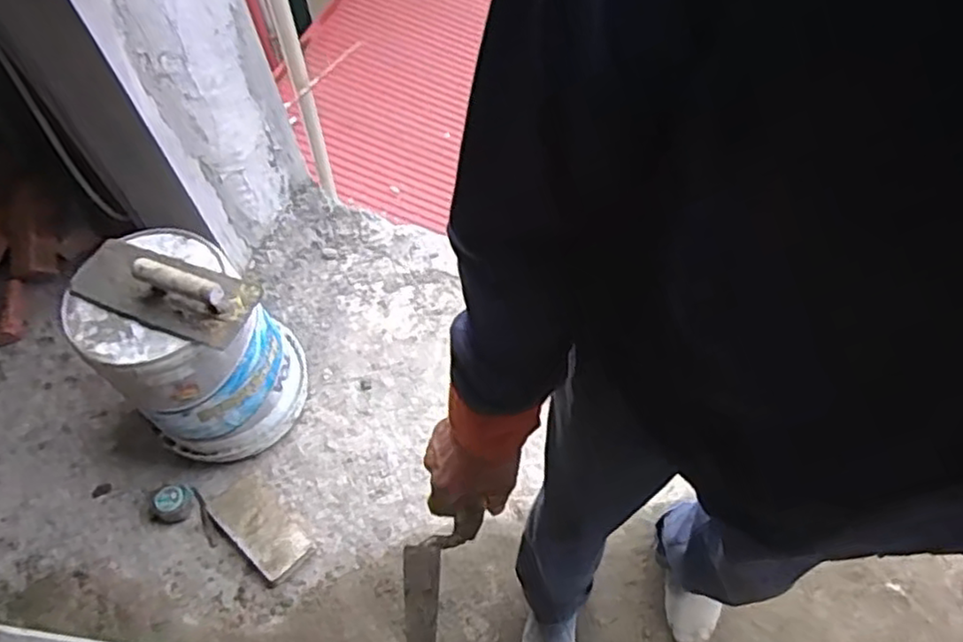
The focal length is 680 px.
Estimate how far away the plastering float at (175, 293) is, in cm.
102.7
